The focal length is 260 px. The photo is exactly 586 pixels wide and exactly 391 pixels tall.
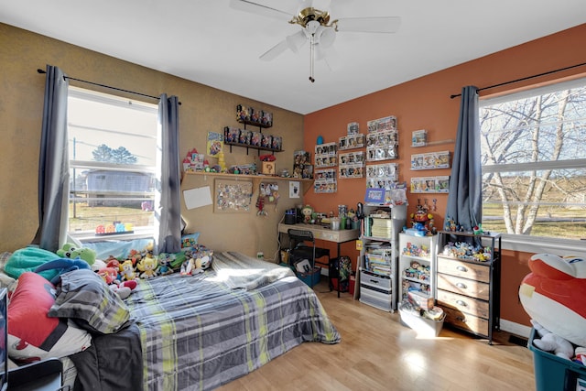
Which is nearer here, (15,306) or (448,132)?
(15,306)

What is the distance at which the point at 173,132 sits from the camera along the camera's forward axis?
110 inches

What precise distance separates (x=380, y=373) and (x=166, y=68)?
3356 millimetres

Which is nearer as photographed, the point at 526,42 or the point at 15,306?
the point at 15,306

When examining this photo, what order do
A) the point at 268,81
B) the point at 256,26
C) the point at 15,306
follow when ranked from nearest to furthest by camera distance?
the point at 15,306 → the point at 256,26 → the point at 268,81

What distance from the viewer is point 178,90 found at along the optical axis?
298cm

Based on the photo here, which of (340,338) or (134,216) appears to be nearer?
(340,338)

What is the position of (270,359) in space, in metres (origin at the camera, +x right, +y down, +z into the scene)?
(-0.17, 1.22, 1.97)

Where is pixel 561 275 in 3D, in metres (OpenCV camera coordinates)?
(1.28, 0.38, 1.26)

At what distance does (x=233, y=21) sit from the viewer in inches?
80.0

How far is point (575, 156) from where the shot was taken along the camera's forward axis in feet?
7.09

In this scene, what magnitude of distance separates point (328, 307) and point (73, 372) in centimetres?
221

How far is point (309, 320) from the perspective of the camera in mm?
2260

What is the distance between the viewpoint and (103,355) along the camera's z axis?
139 cm

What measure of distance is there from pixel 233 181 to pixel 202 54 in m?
1.49

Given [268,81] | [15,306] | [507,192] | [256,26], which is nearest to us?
[15,306]

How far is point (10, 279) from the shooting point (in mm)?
1625

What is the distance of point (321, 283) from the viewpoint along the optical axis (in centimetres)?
372

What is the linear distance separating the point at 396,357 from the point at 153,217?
2681mm

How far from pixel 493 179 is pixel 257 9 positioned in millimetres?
2556

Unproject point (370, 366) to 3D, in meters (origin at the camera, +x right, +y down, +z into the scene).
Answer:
(0.55, 1.23, 1.89)

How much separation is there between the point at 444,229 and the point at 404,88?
167 centimetres

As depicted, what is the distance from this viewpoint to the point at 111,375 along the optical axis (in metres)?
1.40
